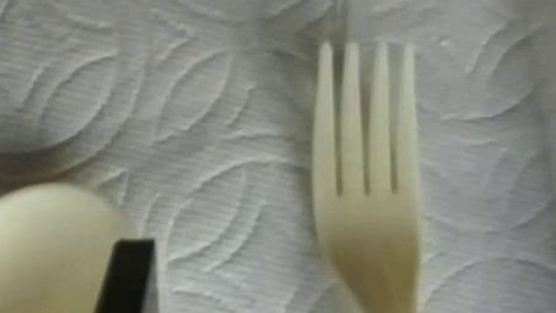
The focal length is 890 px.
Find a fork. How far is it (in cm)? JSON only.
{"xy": [364, 175], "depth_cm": 19.6}
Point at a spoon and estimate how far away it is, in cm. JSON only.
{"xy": [7, 279], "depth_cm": 17.9}
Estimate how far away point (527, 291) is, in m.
0.198
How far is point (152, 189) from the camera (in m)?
0.191
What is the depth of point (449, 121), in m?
0.204
